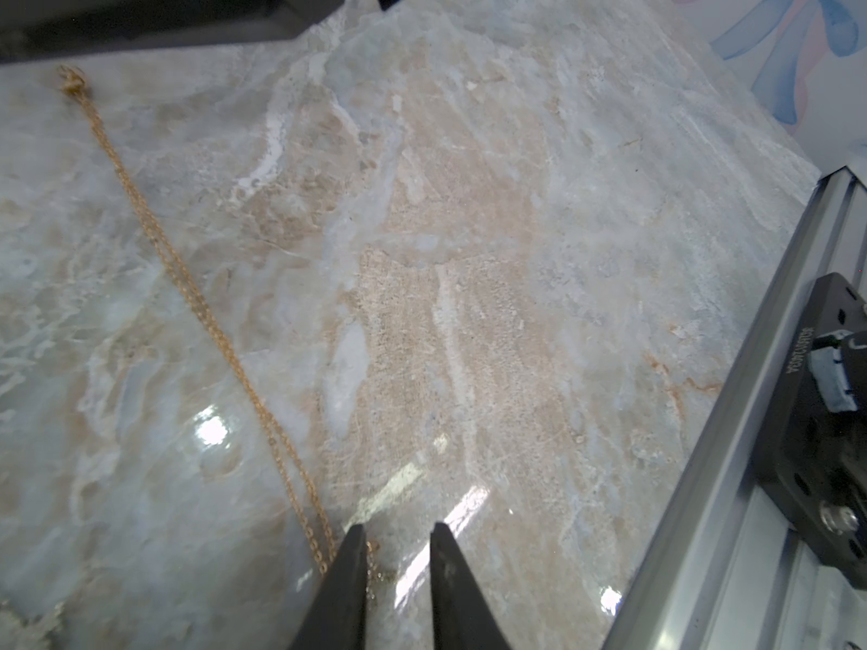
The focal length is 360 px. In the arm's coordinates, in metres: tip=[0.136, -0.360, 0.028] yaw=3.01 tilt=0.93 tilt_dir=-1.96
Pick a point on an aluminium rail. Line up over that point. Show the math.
Aluminium rail: pixel (732, 450)
Where the gripper would land: (381, 531)
Gap right in the picture ≈ 0.176 m
Gap up in the picture ≈ 0.028 m
Picture right, in the arm's axes = (cos(yaw), sin(yaw)) = (cos(3.01), sin(3.01)) = (-0.991, 0.131)
Picture up, in the arm's axes = (-sin(yaw), cos(yaw)) = (-0.131, -0.991)
Move = gap right * picture right + gap up * picture up = 0.176 * (-0.991, 0.131) + 0.028 * (-0.131, -0.991) = (-0.178, -0.005) m
Target = tip + move = (0.136, -0.360) + (-0.178, -0.005) = (-0.042, -0.365) m
Length of the move = sqrt((-0.178)^2 + (-0.005)^2) = 0.178 m
Lined up before moving (within 0.02 m)? 0.178 >= 0.02, so no
